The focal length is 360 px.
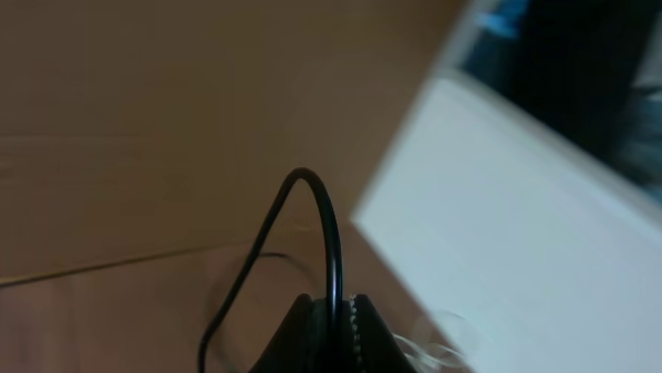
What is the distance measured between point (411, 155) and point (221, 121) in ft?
1.176

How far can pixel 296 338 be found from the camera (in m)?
0.070

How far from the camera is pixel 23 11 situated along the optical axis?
0.996 ft

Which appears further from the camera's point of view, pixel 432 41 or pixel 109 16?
pixel 432 41

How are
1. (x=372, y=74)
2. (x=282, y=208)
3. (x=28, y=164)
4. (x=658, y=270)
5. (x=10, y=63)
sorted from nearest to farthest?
(x=10, y=63) < (x=28, y=164) < (x=658, y=270) < (x=372, y=74) < (x=282, y=208)

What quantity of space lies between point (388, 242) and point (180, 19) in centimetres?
53.5

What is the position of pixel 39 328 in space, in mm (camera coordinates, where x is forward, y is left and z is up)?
(429, 350, -170)

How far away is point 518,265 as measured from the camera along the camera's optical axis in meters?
0.544

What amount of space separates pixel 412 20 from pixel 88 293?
23.44 inches

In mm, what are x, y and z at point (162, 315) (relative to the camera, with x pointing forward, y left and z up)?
(496, 234, -179)

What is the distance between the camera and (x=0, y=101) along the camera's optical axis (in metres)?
0.333

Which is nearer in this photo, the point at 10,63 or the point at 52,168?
the point at 10,63

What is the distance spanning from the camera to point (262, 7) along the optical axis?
406mm

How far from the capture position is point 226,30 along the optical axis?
40.2cm

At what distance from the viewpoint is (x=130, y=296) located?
0.500 m

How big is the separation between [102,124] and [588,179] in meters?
0.605

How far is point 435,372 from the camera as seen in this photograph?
592 mm

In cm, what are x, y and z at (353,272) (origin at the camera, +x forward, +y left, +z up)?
(70.1, -4.4, -16.8)

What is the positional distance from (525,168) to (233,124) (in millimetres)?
428

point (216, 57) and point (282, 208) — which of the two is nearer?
point (216, 57)

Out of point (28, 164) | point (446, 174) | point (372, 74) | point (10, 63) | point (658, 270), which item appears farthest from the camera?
point (446, 174)

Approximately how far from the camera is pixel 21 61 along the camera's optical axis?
0.323m

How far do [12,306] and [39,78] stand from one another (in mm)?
289
